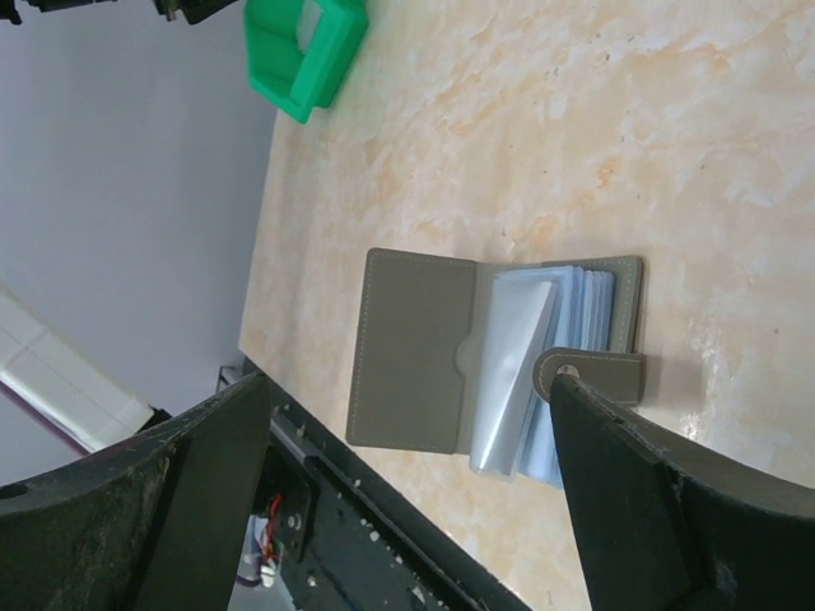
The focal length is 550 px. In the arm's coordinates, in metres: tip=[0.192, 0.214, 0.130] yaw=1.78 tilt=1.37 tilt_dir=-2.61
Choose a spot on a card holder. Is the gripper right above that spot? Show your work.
Card holder: pixel (425, 350)
Where the gripper would land: (673, 416)
Error right in the image ≈ -0.111 m
Error up in the image ≈ 0.043 m
Image right, in the arm's axes = (cos(yaw), sin(yaw)) = (cos(1.78), sin(1.78)) = (-0.208, 0.978)
Image up, in the arm's axes = (-sin(yaw), cos(yaw)) = (-0.978, -0.208)
Move = error right × image right + error up × image up = -0.111 × (-0.208, 0.978) + 0.043 × (-0.978, -0.208) = (-0.019, -0.118) m
Goal = tip + move = (0.192, 0.214) + (-0.019, -0.118) = (0.173, 0.096) m
Length of the move = √((-0.019)² + (-0.118)²) = 0.120 m
Lined up (within 0.02 m)? 0.120 ≥ 0.02, so no
